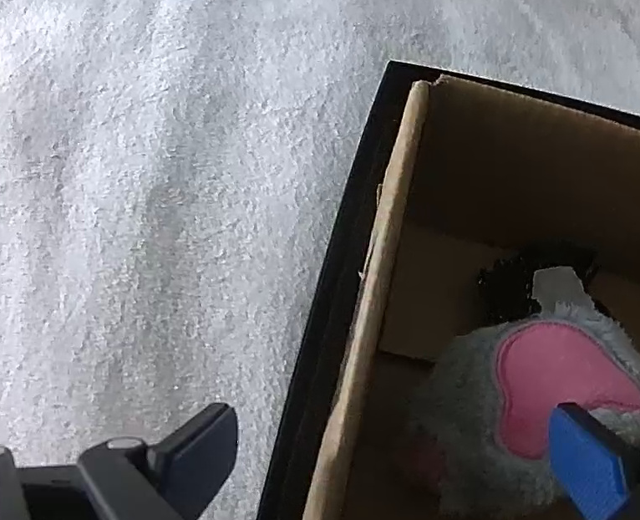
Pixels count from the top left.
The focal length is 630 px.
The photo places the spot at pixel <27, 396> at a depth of 10.2 in.
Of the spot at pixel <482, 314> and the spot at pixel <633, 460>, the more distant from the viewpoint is the spot at pixel <482, 314>.
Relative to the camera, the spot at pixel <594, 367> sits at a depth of 7.1 in.
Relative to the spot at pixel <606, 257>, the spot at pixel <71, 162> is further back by 2.7 in.
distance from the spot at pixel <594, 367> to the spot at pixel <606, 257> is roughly 3.9 in
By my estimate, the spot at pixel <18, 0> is 16.6 in from the camera.
